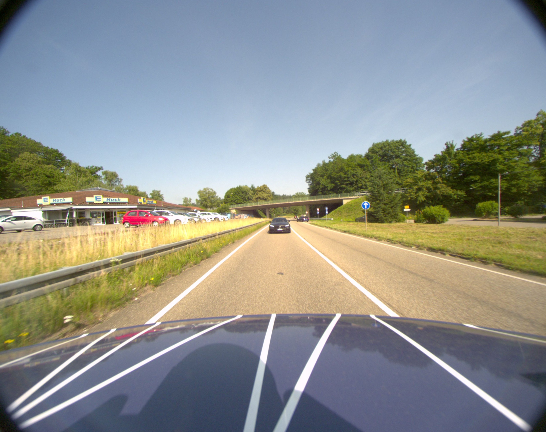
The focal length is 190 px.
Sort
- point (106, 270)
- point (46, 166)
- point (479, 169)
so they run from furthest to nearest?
point (46, 166)
point (479, 169)
point (106, 270)

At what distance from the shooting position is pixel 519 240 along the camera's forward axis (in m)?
8.69

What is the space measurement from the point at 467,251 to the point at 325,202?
170 feet

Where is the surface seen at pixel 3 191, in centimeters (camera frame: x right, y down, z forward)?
(-7245, -718, 5126)

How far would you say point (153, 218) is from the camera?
15.9 m

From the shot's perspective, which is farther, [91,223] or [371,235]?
[91,223]

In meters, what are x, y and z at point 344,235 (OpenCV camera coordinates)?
(5.53, 1.38, 14.99)

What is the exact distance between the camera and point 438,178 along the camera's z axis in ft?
115

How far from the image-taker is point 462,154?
3232 centimetres

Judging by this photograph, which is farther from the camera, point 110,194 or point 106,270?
point 110,194

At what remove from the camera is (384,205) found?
25171mm

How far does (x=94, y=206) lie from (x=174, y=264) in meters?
32.5

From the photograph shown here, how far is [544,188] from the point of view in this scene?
31.1 m

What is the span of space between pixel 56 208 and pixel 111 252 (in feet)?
110

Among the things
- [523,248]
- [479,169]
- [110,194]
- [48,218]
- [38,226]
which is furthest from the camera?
[110,194]

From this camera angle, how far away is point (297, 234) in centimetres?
1688

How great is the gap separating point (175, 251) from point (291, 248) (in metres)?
5.39

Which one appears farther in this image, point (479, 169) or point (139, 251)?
point (479, 169)

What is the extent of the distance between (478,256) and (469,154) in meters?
40.6

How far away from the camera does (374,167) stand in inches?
2451

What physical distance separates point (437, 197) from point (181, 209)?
188ft

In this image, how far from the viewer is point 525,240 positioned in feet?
27.5

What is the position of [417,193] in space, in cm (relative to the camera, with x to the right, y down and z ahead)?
(2831, -478, 3783)
